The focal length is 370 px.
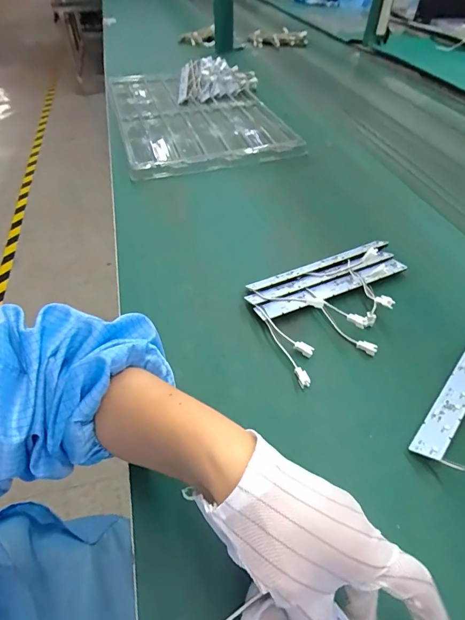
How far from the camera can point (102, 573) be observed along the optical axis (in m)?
0.394

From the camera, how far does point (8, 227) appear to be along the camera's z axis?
65.04 inches

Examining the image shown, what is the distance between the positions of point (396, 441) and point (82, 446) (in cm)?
24.8

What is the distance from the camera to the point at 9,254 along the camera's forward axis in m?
1.586

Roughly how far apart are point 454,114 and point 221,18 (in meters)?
0.731

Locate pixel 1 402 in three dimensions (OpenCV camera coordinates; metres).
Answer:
(-0.149, 0.059, 0.240)

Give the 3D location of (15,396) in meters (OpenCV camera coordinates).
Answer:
(-0.150, 0.060, 0.257)

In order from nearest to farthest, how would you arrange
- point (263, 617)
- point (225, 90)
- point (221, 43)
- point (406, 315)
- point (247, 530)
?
1. point (247, 530)
2. point (263, 617)
3. point (406, 315)
4. point (225, 90)
5. point (221, 43)

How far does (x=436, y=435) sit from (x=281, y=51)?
133.4 cm

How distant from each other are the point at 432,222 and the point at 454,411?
0.980ft

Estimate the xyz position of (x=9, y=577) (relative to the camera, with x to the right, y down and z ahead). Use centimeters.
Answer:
(-20.3, 24.4, 34.0)

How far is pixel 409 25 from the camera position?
53.37 inches

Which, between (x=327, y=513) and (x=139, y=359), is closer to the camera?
(x=327, y=513)

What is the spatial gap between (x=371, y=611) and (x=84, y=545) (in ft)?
1.073

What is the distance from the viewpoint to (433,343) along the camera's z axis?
1.249 feet

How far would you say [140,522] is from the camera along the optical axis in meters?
0.270

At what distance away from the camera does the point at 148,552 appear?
26.4cm

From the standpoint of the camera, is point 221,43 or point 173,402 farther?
point 221,43

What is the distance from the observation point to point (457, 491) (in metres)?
0.290

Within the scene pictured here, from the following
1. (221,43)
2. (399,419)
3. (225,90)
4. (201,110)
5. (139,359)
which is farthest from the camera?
(221,43)

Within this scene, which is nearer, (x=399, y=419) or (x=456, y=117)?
(x=399, y=419)

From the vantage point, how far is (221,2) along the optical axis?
1077 mm

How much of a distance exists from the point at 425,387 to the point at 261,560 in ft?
0.776
